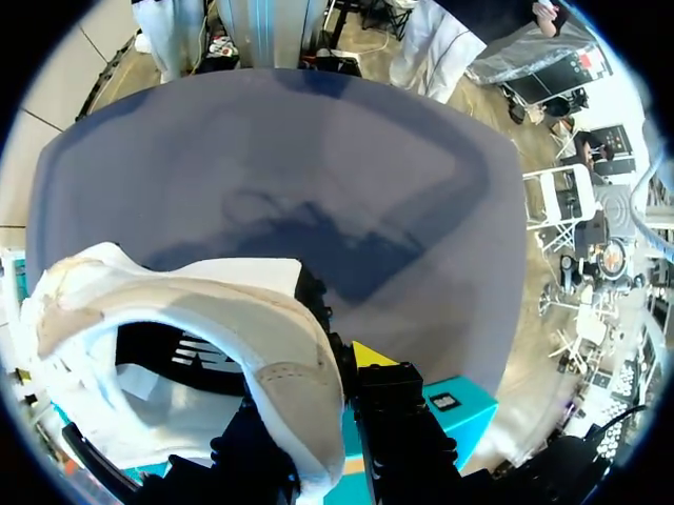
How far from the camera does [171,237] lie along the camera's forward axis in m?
0.291

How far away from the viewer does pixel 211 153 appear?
0.977ft

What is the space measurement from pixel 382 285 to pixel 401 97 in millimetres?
389

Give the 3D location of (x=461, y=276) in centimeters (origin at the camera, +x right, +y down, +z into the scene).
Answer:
(26.1, 3.8, 40.5)

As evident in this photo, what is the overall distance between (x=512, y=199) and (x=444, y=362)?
1.487 feet

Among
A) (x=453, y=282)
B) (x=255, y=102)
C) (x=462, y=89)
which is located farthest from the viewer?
(x=462, y=89)

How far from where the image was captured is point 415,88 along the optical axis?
1077 millimetres

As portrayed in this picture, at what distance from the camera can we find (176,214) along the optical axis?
291 mm

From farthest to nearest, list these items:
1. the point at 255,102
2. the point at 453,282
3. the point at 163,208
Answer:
1. the point at 453,282
2. the point at 255,102
3. the point at 163,208

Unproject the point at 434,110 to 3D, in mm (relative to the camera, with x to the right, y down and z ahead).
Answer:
(221, -327, 381)

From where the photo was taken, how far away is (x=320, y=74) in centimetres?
32.6

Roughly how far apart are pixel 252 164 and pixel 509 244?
0.599 meters

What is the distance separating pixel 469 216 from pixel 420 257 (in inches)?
6.20

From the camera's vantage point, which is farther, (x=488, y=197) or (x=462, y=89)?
(x=462, y=89)

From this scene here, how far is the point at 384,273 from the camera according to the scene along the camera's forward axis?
36.8 cm

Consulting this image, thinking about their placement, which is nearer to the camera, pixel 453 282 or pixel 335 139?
pixel 335 139

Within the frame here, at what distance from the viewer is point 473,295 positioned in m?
0.415

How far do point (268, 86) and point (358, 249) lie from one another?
0.347 m

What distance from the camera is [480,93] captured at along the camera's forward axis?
4.498 ft

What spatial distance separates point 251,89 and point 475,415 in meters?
0.734

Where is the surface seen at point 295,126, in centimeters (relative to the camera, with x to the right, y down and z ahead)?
(-6.7, -22.0, 32.5)

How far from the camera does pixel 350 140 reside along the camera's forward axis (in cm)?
34.5

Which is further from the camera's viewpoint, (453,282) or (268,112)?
(453,282)
